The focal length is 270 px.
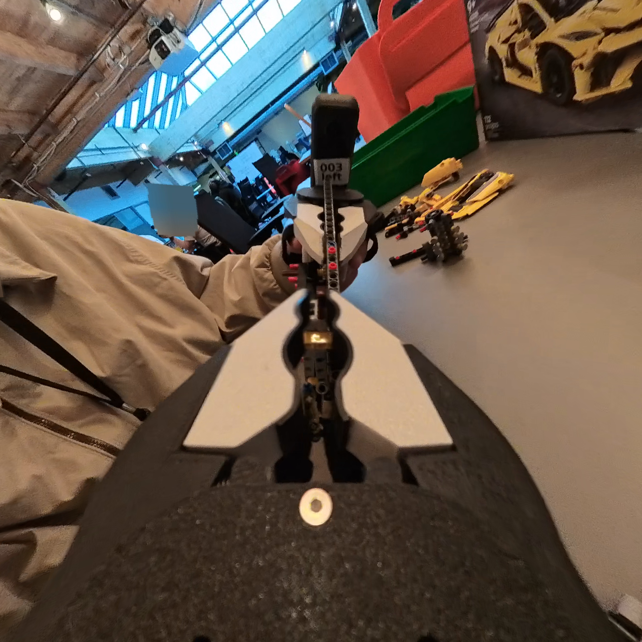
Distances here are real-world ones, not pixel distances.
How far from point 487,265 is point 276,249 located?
0.888 ft

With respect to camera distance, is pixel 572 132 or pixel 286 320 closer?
pixel 286 320

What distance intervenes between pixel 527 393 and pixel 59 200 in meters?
6.904

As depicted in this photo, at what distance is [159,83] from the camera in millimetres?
4795

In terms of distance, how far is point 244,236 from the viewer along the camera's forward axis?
146.2 centimetres

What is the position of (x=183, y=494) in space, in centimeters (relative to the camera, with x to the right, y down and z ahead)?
(-2.8, 3.5, 5.5)

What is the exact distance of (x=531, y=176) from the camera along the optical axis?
1.183 feet

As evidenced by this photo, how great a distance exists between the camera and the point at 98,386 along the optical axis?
306 millimetres

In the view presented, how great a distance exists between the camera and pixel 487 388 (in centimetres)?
19.3

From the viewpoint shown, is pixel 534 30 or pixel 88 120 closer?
pixel 534 30

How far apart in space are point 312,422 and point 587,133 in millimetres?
514

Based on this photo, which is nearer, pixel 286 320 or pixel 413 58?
pixel 286 320

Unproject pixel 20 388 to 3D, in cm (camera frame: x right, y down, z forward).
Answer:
(-30.2, 6.8, 27.1)

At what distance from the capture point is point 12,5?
275.7 centimetres

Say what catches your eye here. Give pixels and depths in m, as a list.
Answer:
- car box (556, 62): 0.344 m
- black gear assembly (441, 239): 0.319 m
- beam (329, 222): 0.216 m
- green bin (416, 145): 0.526 m

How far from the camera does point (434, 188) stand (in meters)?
0.498

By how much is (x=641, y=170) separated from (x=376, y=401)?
38.8 cm

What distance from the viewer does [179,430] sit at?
67mm
